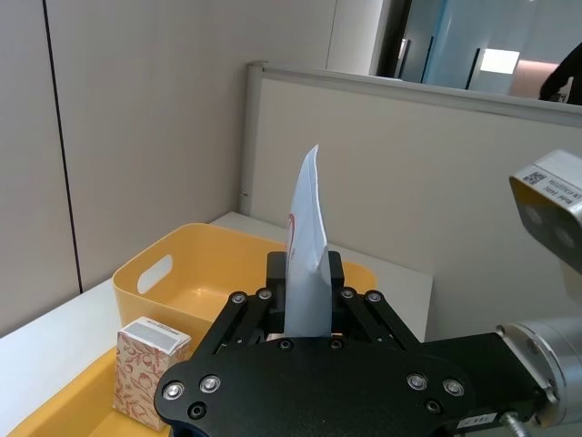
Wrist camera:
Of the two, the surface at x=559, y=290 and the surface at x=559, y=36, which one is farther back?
the surface at x=559, y=36

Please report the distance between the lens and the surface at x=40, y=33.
about 38.6cm

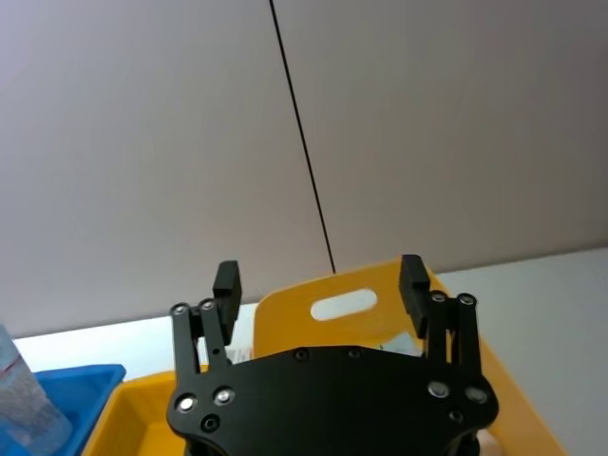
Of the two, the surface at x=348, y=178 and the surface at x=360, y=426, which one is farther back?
the surface at x=348, y=178

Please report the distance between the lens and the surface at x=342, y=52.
about 41.4cm

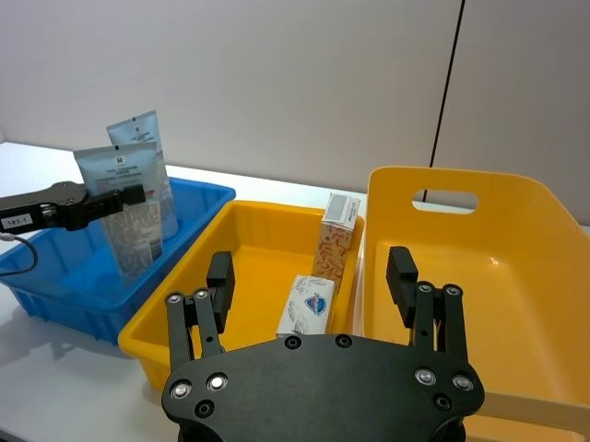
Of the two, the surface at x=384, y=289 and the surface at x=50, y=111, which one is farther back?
the surface at x=50, y=111

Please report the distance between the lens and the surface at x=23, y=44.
about 65.4cm

